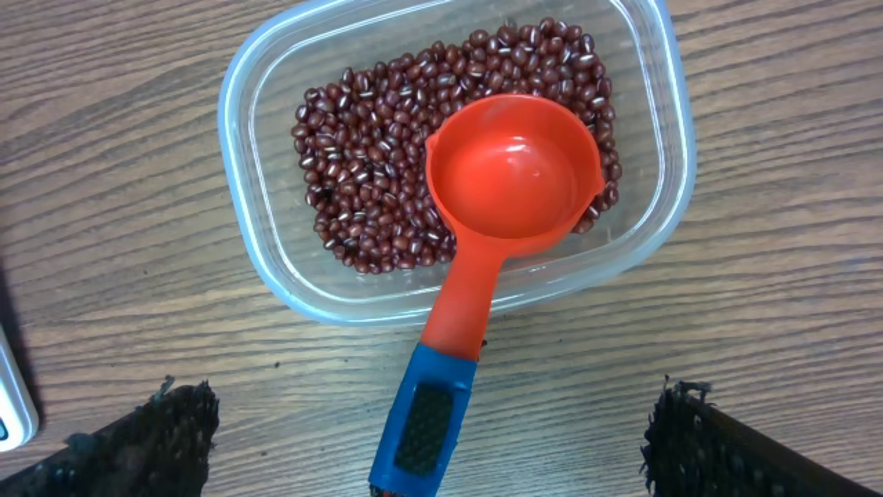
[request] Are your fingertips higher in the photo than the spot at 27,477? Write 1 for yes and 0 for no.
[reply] 1
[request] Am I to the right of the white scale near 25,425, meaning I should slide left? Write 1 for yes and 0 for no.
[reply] 1
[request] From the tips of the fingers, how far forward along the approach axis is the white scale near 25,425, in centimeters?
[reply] 11
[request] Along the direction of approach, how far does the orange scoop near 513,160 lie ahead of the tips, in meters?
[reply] 0.11
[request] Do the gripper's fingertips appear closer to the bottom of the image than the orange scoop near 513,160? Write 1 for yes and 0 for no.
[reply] 1
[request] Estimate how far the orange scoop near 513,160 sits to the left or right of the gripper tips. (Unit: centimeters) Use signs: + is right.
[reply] 3
